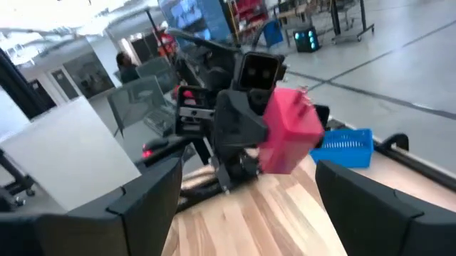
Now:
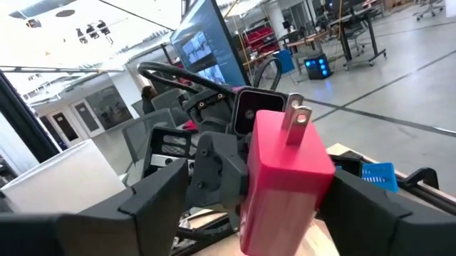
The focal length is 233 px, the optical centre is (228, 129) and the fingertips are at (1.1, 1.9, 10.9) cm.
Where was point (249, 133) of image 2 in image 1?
[252, 89]
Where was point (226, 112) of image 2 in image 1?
[229, 64]
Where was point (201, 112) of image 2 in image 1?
[209, 62]
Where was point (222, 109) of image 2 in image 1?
[226, 62]
